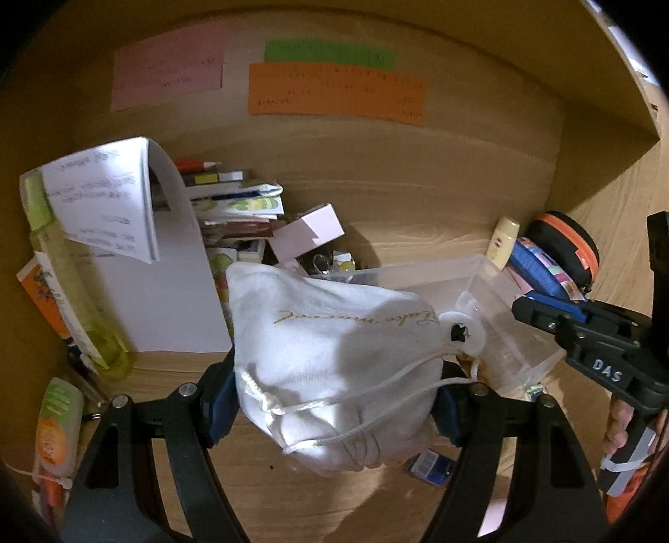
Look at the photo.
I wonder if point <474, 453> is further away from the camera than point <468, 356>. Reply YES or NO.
NO

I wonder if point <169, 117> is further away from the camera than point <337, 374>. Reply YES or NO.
YES

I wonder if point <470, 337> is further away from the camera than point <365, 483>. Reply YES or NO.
YES

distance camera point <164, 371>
Estimated at 20.9 centimeters.

